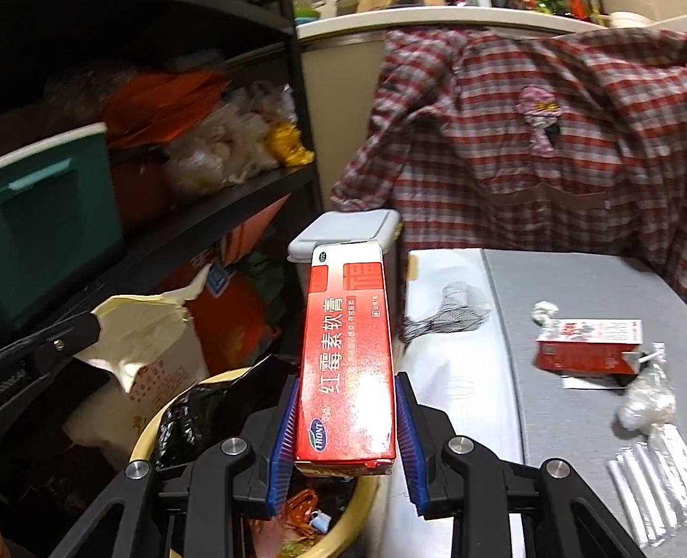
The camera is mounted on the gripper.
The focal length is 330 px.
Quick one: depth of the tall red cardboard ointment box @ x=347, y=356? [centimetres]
11.9 centimetres
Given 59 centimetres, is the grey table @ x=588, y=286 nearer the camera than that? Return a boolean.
true
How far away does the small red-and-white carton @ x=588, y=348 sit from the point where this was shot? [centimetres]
25.7 centimetres
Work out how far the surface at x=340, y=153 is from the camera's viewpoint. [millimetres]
753 millimetres
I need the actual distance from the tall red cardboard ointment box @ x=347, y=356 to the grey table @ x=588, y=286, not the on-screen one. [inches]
19.9 inches
